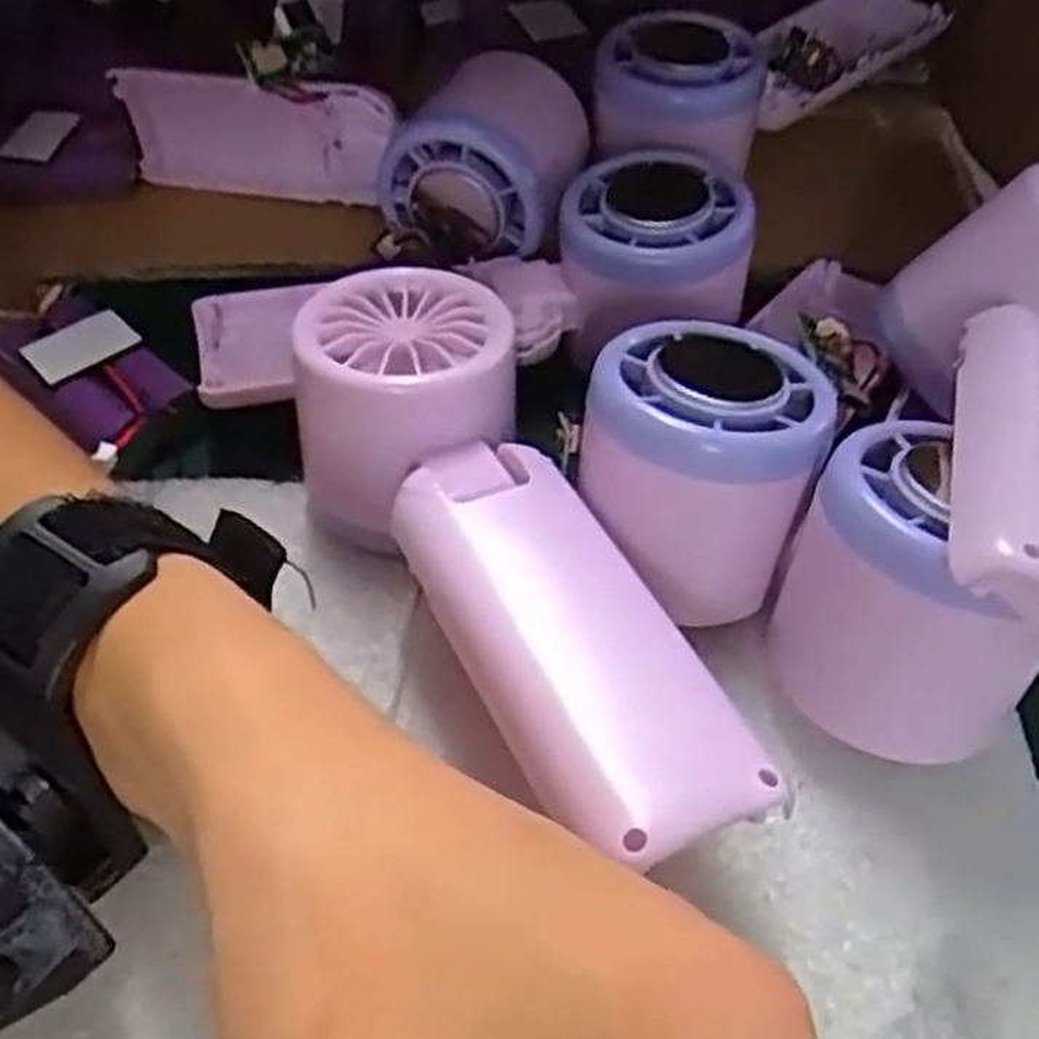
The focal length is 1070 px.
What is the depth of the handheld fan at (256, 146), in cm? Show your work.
Edges: (140, 146), (590, 146)
Physical size ~ 15.3 cm
Apparent size = 590 - 140 = 450 px
Depth = focal length * physical size / apparent size = 1070 * 15.3 / 450 = 36.4 cm
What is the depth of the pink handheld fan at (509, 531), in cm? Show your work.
Edges: (332, 282), (667, 858)
Physical size ~ 15.2 cm
Apparent size = sqrt((667 - 332)**2 + (858 - 282)**2) = 666 px
Depth = focal length * physical size / apparent size = 1070 * 15.2 / 666 = 24.4 cm
